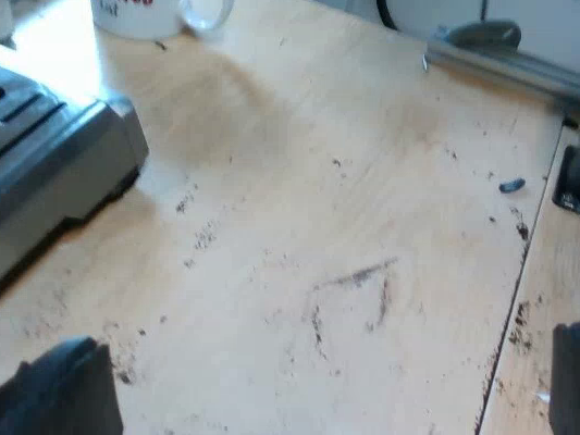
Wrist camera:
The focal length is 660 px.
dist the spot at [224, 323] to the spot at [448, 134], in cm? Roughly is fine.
26 cm

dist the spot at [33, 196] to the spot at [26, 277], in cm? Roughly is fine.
5 cm

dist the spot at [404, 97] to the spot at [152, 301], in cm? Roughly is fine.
30 cm

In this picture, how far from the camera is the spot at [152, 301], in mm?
362 mm

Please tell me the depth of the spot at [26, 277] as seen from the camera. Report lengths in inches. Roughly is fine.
14 in

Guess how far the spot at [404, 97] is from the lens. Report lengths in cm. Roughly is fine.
55 cm

